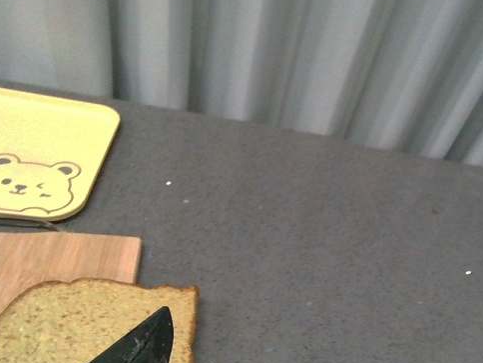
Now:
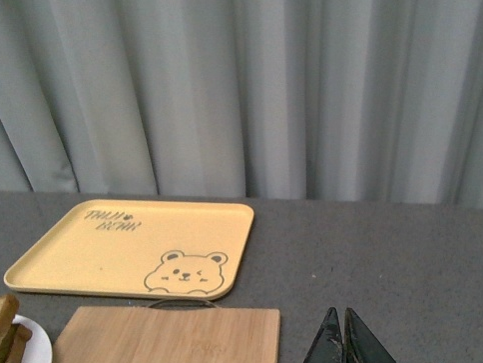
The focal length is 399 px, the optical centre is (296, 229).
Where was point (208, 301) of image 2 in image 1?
[48, 222]
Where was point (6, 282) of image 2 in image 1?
out of view
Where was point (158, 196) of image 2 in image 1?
out of view
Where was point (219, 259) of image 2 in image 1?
[68, 171]
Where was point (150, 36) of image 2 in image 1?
out of view
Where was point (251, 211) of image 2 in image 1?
[117, 116]
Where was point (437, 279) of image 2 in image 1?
[317, 215]
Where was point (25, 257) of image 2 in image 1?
out of view
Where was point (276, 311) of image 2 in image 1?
[137, 239]
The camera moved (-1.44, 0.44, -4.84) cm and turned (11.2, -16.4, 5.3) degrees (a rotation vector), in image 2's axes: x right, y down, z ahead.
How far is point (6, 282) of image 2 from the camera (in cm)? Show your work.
Same point in image 1: out of view, so can't triangulate
Estimated depth ≈ 50.8 cm
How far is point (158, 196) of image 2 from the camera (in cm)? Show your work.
Same point in image 1: out of view, so can't triangulate
Estimated depth ≈ 72.7 cm
